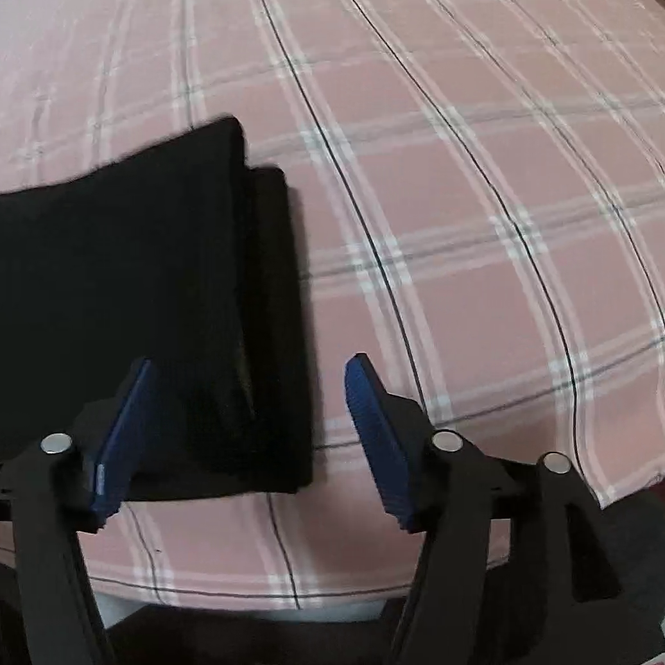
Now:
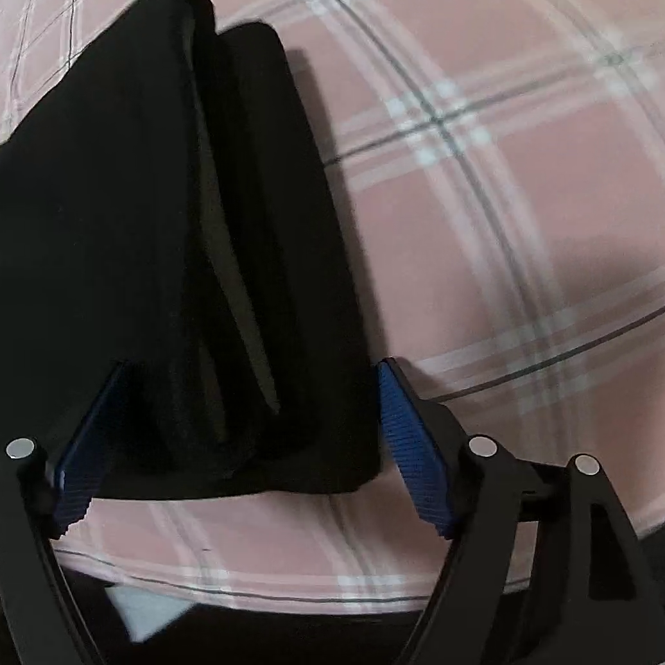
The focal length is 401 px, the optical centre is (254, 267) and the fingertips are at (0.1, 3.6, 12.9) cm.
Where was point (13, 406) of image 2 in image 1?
[1, 415]
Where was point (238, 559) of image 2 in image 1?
[184, 559]
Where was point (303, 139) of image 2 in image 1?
[290, 257]
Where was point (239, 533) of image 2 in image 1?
[188, 536]
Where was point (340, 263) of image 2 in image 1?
[299, 347]
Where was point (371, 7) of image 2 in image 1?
[354, 166]
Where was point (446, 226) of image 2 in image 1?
[373, 335]
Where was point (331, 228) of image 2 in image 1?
[297, 323]
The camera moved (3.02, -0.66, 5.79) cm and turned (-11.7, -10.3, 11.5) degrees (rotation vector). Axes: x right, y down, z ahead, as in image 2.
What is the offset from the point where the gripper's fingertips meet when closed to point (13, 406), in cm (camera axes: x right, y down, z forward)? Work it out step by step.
In image 1: (1, 415)
Lens distortion: large, but it mostly cancels out here
Without the rotation = (1, 415) rotated by (11.7, 10.3, -11.5) degrees = (125, 353)
Shift in x = 125 - 13 = 112 px
Pixels from centre = 125 - 254 = -129 px
Depth = (focal length · move right - pixels from centre · move ahead) / shift = (401 · 3.02 - (-129) · 5.79) / 112 = (1211.02 - (-746.91)) / 112 = 1957.93 / 112 = 17.5 cm
Right of the camera ≈ -12.7 cm
Down from the camera ≈ 7.4 cm
From the fingertips = (right, down, depth) - fingertips = (-12.7, 7.4, 17.5) - (0.1, 3.6, 12.9) = (-12.8, 3.8, 4.6) cm
Between the fingers? no
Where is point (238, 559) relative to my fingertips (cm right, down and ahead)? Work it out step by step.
In image 1: (184, 559)
Lens distortion: too large to triangulate
Depth by eye ≈ 13.0 cm
Right of the camera ≈ -0.6 cm
Down from the camera ≈ 11.8 cm
From the fingertips = (right, down, depth) - fingertips = (-0.6, 11.8, 13.0) - (0.1, 3.6, 12.9) = (-0.7, 8.2, 0.1) cm
Between the fingers? no
